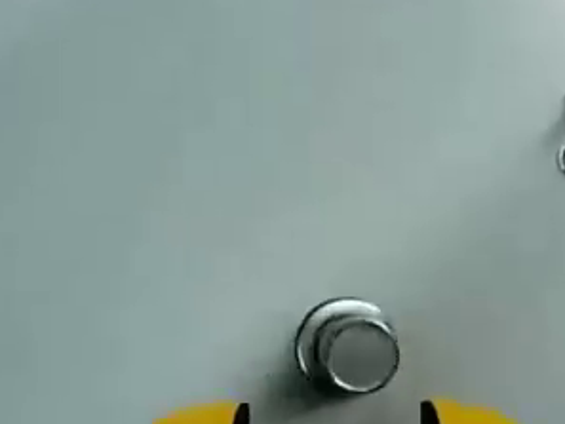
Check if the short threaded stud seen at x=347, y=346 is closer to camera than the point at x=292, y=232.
yes

